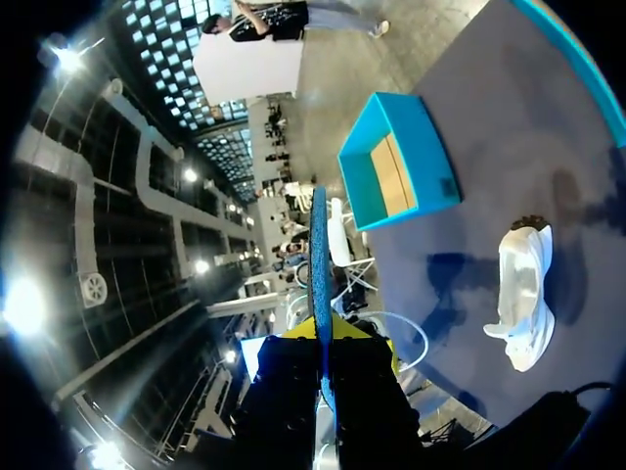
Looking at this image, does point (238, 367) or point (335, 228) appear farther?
point (238, 367)

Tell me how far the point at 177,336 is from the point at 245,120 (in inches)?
287.85

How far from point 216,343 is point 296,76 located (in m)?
8.57

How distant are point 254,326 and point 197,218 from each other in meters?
4.26

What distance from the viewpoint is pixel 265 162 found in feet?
22.66

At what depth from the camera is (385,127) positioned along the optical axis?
0.55 m

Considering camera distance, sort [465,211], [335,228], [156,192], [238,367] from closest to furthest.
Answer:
1. [465,211]
2. [335,228]
3. [156,192]
4. [238,367]

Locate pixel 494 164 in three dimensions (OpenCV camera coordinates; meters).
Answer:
(0.327, -0.149, 0.280)

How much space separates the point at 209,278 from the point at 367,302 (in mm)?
5453

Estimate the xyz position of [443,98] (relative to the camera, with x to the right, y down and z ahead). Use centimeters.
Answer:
(27.5, -33.4, 33.8)

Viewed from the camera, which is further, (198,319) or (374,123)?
(198,319)

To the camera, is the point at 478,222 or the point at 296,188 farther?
the point at 296,188

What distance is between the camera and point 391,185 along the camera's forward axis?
674mm

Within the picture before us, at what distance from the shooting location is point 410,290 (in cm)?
70.8

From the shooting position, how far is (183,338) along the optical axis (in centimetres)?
432.6

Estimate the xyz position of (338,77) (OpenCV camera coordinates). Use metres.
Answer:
(0.188, -2.423, 2.361)

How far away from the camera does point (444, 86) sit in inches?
12.46

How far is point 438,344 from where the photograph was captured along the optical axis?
55.9cm

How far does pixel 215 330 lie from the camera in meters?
5.75

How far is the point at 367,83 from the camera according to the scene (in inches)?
70.83

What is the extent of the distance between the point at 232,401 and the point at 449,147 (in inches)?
315.57

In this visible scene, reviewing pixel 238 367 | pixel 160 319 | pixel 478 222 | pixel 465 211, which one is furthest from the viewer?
pixel 238 367

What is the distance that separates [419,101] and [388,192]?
0.36 meters
